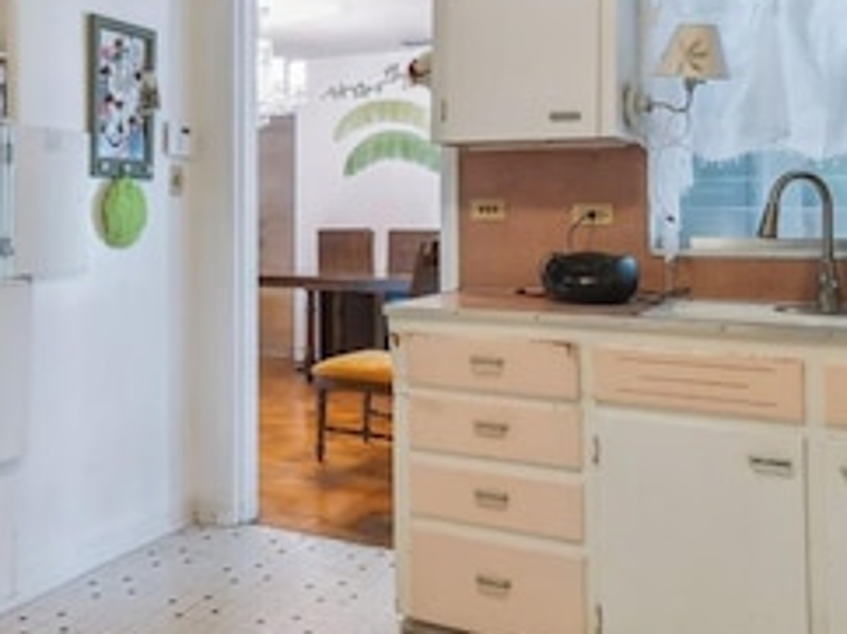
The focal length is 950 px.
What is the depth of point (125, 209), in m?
3.297
